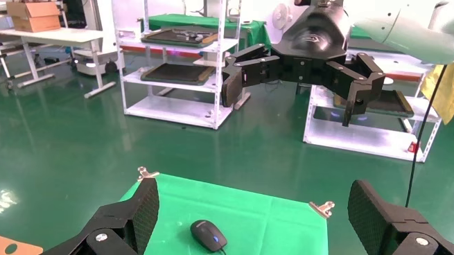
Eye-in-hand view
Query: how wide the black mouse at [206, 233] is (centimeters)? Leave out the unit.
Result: 5.6
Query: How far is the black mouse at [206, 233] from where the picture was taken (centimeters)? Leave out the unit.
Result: 74.6
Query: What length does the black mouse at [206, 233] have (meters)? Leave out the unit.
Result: 0.096
